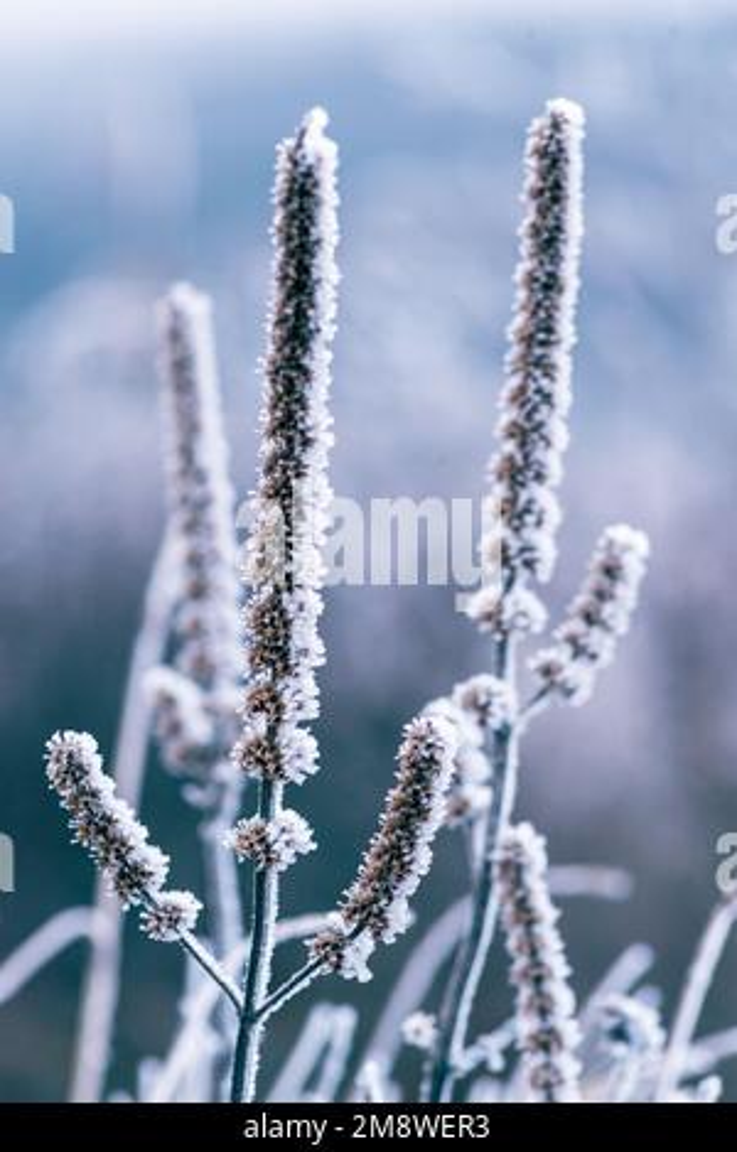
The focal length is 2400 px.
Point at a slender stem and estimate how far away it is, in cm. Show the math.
Pixel: (128, 789)
Edge pixels: (84, 1099), (168, 534)
Size in pixels = sqrt((168 - 84)^2 + (1099 - 534)^2) = 571 px
True size: about 11.1 cm
Distance = focal length * true size / size in pixels = 2400 * 11.1 / 571 = 46.7 cm
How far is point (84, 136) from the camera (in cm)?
66.9
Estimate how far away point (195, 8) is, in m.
0.59
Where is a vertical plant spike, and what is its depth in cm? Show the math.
Pixel: (522, 507)
Edge pixels: (448, 1096), (566, 101)
Size in pixels = sqrt((566 - 448)^2 + (1096 - 101)^2) = 1002 px
True size: about 14.5 cm
Distance = focal length * true size / size in pixels = 2400 * 14.5 / 1002 = 34.7 cm
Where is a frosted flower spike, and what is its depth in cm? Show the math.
Pixel: (539, 969)
Edge pixels: (517, 826), (558, 1101)
Size in pixels = sqrt((558 - 517)^2 + (1101 - 826)^2) = 278 px
True size: about 4.2 cm
Distance = focal length * true size / size in pixels = 2400 * 4.2 / 278 = 36.3 cm
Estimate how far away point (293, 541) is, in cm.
30.5
